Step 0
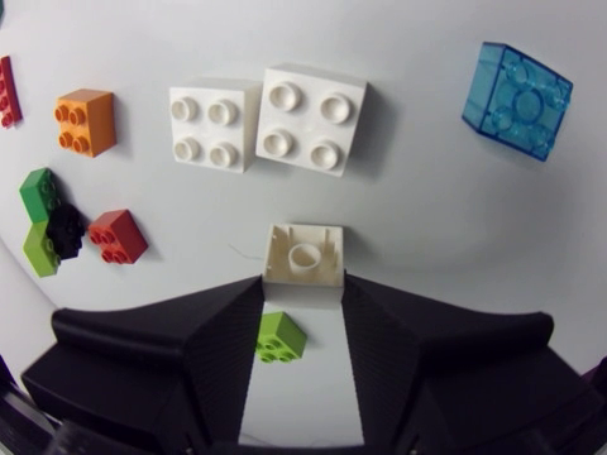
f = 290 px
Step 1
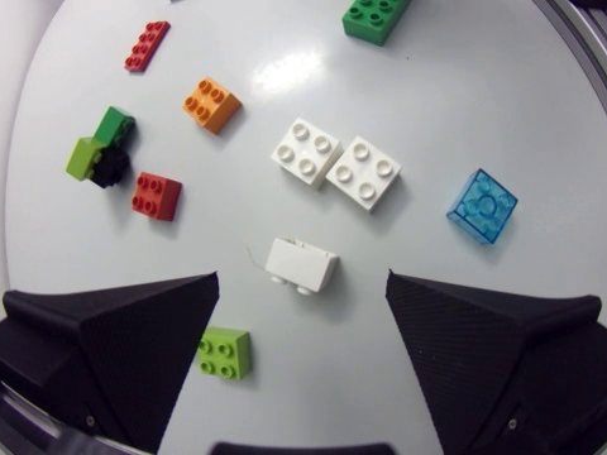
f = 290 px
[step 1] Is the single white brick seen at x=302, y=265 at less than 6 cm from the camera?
No

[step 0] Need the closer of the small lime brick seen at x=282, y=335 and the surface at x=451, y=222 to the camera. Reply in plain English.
The nearer one is the surface at x=451, y=222.

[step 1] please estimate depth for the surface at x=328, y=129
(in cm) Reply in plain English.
I'd say 18.0 cm.

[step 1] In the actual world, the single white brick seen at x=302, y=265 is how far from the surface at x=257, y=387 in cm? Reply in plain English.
Looks like 10.9 cm.

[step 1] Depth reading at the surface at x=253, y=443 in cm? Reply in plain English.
About 18.2 cm from the camera.

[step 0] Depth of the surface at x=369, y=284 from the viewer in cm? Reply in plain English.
The camera is 8.8 cm from the surface at x=369, y=284.

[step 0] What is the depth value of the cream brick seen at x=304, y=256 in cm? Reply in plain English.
That's 11.7 cm.

